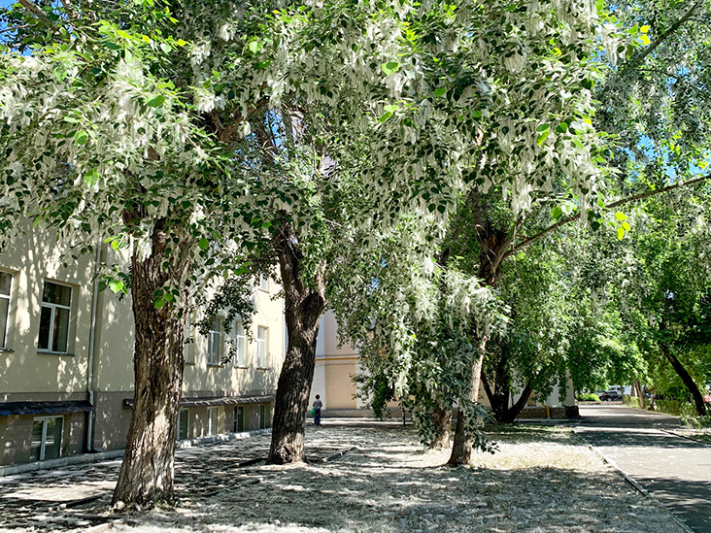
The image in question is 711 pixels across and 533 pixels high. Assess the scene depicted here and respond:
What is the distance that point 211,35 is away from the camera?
8.00m

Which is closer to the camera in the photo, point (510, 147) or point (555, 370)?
point (510, 147)

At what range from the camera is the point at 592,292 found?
12.8 metres

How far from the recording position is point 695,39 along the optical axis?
9.03m

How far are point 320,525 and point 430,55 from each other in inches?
233

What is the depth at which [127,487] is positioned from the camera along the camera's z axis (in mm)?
7850

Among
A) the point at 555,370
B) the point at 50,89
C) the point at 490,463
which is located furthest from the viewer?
the point at 555,370

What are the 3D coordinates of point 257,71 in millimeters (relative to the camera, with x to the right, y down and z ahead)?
(-1121, -2240, 6547)

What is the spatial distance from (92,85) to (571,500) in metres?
8.89

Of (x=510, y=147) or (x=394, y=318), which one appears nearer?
(x=510, y=147)

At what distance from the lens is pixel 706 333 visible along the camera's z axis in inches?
955

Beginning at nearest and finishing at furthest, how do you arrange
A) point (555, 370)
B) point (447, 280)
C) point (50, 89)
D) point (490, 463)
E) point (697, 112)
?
point (50, 89) < point (697, 112) < point (447, 280) < point (490, 463) < point (555, 370)

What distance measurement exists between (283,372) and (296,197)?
711 centimetres

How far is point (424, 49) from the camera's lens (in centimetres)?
597

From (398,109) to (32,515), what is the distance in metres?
7.56

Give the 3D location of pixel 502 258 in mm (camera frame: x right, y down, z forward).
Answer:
(3192, -169, 12512)

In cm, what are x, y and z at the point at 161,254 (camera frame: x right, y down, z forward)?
(-286, -17, 838)

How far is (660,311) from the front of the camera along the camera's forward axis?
2505cm

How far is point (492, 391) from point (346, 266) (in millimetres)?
23887

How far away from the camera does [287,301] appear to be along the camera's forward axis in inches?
540

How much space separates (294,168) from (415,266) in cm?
256

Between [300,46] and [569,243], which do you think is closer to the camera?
[300,46]

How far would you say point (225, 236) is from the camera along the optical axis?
670cm
